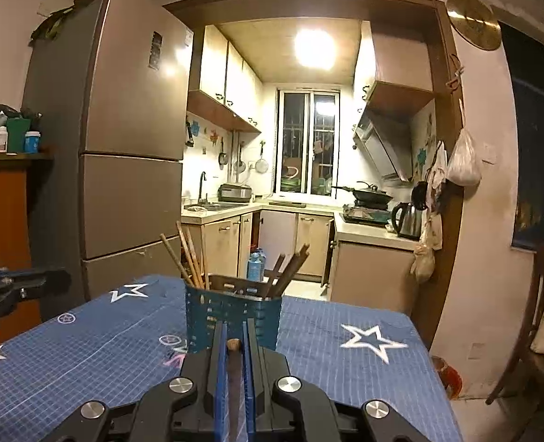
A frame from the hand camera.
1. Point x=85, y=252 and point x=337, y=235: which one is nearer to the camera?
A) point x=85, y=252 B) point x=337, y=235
A)
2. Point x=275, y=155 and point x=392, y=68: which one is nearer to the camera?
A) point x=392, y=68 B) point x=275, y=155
A)
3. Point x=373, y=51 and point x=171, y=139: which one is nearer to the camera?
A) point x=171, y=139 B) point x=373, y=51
A)
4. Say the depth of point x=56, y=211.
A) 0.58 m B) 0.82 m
B)
